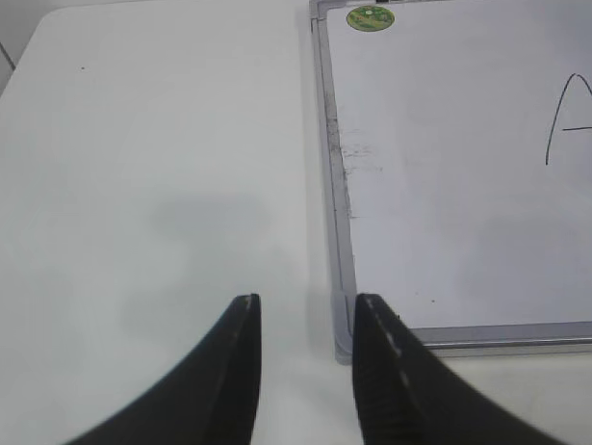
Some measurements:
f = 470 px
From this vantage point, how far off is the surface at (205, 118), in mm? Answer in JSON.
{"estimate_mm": 459}

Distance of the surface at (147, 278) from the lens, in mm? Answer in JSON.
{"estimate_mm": 356}

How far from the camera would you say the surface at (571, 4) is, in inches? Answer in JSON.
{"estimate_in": 20.9}

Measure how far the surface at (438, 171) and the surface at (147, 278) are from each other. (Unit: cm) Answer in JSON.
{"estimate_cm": 24.7}

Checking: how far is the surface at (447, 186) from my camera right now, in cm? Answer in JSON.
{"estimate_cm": 38.3}

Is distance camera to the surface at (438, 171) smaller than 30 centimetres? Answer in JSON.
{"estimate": false}

